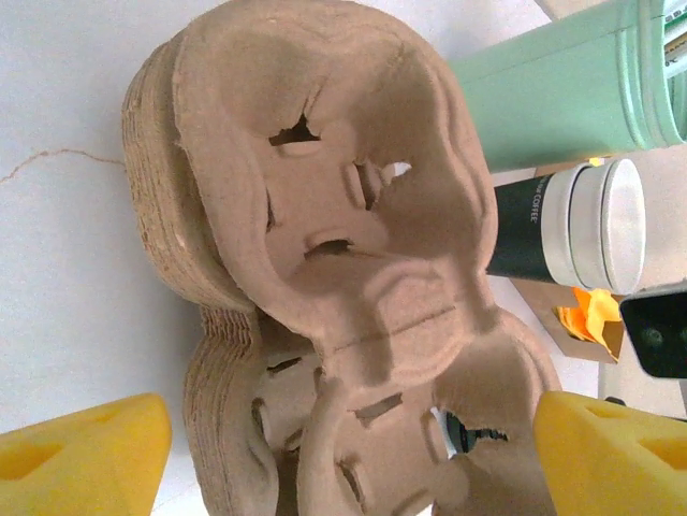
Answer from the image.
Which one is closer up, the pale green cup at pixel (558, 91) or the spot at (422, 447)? The spot at (422, 447).
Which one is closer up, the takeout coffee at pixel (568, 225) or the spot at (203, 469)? The spot at (203, 469).
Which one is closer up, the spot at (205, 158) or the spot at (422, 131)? The spot at (205, 158).
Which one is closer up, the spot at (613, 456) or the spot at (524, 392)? The spot at (613, 456).
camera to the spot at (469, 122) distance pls 0.151 m.
